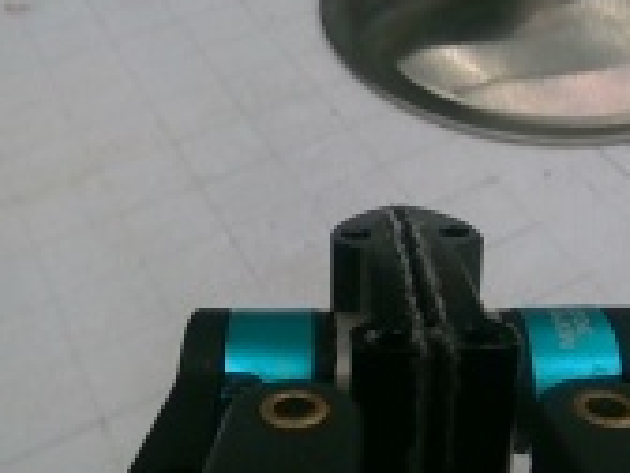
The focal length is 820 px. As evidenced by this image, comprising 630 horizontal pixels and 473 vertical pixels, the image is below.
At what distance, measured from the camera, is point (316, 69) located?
0.258m

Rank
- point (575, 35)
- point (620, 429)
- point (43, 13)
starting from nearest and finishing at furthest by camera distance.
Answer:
point (620, 429), point (575, 35), point (43, 13)

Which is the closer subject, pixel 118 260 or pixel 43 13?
pixel 118 260

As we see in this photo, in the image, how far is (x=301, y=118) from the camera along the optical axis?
243mm

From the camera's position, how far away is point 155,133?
24.1 cm

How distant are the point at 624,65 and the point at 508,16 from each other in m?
0.040

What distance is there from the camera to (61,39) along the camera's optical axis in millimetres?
276

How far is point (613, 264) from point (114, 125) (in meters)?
0.146

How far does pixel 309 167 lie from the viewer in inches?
8.99

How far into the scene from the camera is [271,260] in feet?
0.675

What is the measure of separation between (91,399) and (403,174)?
0.330 ft

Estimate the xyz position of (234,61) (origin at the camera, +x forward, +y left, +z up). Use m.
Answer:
(0.263, 0.026, 0.056)

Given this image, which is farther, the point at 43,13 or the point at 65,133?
the point at 43,13

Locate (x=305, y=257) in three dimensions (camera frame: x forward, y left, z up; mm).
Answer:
(206, 2, -5)

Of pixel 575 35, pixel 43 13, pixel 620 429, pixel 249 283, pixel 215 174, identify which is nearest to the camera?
pixel 620 429

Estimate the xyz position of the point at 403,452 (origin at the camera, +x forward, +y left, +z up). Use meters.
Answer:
(0.076, -0.008, -0.020)

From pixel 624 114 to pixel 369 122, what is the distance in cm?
7.2

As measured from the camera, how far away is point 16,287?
8.06 inches

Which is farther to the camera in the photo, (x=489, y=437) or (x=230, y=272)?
(x=230, y=272)

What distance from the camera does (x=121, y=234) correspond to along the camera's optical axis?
0.704 feet

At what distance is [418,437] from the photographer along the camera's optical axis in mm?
75

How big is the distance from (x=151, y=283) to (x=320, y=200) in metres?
0.050

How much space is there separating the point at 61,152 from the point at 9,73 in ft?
0.156
